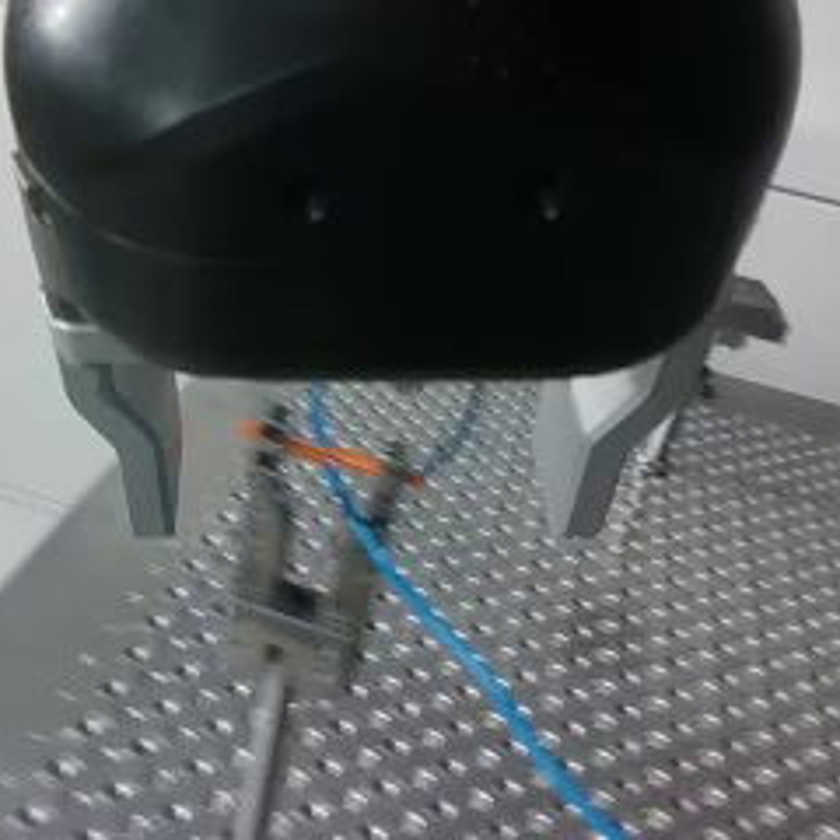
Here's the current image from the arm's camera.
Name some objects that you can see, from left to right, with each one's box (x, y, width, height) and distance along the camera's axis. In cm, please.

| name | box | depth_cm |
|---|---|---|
| metal clamp stand | [231, 406, 182, 434] | 24.0 |
| blue cable | [420, 385, 66, 95] | 59.8 |

